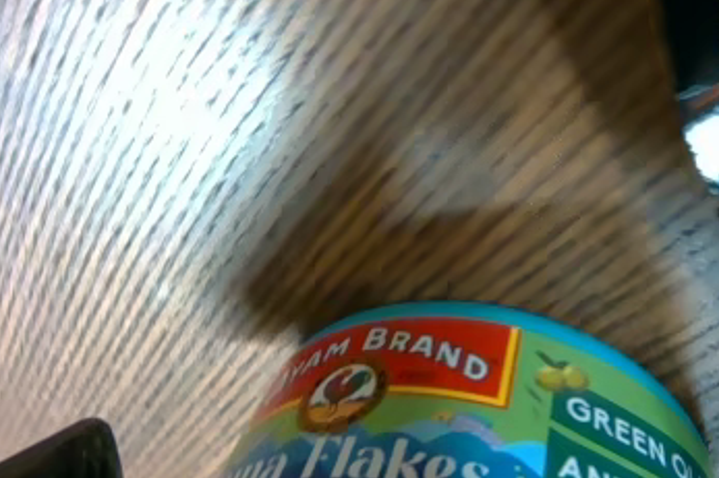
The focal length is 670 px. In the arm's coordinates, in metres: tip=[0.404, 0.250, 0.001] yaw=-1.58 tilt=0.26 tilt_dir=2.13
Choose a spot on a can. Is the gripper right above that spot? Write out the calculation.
Can: at (469, 447)
Going straight down, the gripper lands at: (457, 389)
Error right in the picture ≈ 0.006 m
Error up in the picture ≈ 0.019 m (measured parallel to the ground, though from here the point appears below the landing spot)
Picture right, in the arm's axes = (cos(yaw), sin(yaw)) = (cos(-1.58), sin(-1.58)) = (-0.009, -1.000)
Picture up, in the arm's axes = (-sin(yaw), cos(yaw)) = (1.000, -0.009)
Move = error right × picture right + error up × picture up = 0.006 × (-0.009, -1.000) + 0.019 × (1.000, -0.009) = (0.019, -0.006) m
Goal = tip + move = (0.404, 0.250) + (0.019, -0.006) = (0.423, 0.244) m
Length of the move = √(0.019² + (-0.006)²) = 0.01992 m
Lined up (within 0.02 m)? 0.01992 < 0.02, so yes
